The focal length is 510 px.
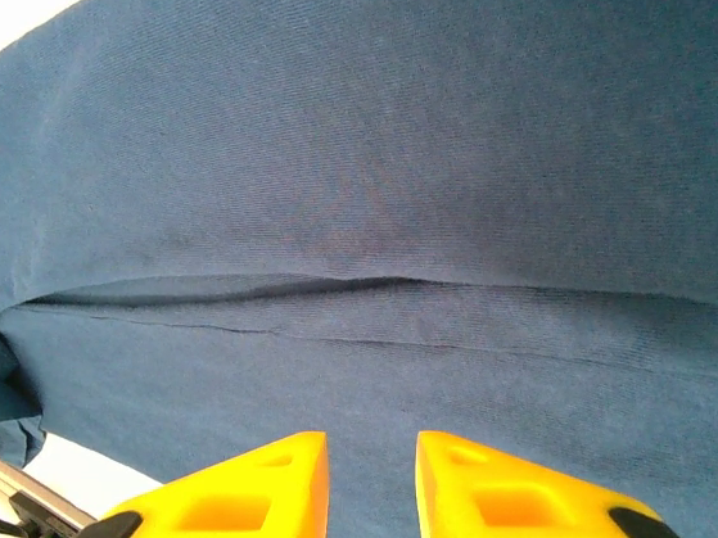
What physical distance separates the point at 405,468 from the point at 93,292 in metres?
0.16

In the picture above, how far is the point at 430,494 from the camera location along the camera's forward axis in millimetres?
76

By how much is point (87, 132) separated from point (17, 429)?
31.3 cm

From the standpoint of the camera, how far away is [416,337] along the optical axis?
0.14 m

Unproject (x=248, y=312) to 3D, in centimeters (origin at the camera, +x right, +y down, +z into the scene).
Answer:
(-3.8, 1.5, 17.5)

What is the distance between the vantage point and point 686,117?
3.38 inches

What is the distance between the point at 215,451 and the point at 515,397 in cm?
15.5

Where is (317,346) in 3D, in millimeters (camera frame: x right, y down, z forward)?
(-13, 25, 163)

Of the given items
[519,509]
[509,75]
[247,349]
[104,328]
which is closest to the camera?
[519,509]

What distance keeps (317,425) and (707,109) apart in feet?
0.49

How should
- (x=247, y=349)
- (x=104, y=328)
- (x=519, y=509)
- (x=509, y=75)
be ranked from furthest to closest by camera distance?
1. (x=104, y=328)
2. (x=247, y=349)
3. (x=509, y=75)
4. (x=519, y=509)

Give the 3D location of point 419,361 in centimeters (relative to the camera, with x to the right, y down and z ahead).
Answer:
(1.7, 2.6, 14.4)

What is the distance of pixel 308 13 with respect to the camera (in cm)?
11.6

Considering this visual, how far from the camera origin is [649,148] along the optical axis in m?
0.09

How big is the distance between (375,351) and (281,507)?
0.09 metres

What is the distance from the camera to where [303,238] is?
14.6 cm

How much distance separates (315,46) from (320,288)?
67 millimetres

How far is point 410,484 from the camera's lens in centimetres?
17.0

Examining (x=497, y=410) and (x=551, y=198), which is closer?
(x=551, y=198)

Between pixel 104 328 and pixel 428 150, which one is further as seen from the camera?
pixel 104 328

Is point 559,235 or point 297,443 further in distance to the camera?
point 559,235

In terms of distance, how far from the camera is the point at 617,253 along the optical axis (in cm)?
10.1

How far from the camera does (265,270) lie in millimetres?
158
